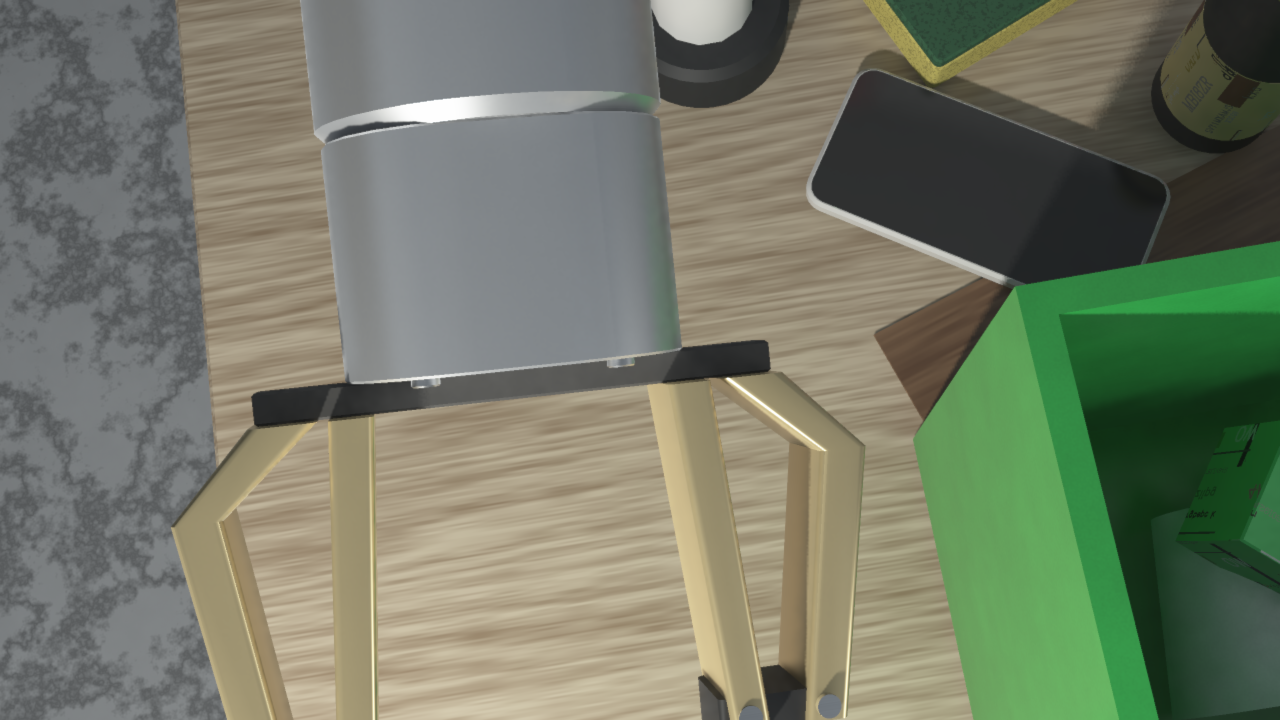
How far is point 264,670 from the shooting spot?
0.858 feet

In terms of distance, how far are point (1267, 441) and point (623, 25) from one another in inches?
14.38

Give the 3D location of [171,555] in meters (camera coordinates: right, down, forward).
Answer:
(-0.445, 0.186, 1.414)

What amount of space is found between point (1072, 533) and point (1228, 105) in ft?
0.944

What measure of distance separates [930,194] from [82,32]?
1180 mm

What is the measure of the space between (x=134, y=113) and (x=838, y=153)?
42.29 inches

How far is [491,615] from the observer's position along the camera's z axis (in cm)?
62.6

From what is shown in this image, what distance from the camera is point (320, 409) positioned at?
267 mm

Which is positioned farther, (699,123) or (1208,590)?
(699,123)

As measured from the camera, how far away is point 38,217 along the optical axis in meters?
1.506

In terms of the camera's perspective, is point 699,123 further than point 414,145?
Yes

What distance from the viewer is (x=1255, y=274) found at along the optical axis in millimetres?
419

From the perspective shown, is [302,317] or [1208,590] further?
[302,317]

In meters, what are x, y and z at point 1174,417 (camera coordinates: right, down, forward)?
(0.225, 0.024, 0.628)

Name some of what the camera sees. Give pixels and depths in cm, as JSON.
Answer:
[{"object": "cup", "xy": [1214, 631], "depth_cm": 55.1}]

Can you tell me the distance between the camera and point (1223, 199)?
0.654 meters

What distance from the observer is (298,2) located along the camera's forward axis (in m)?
0.701

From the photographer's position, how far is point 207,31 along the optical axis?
2.294ft
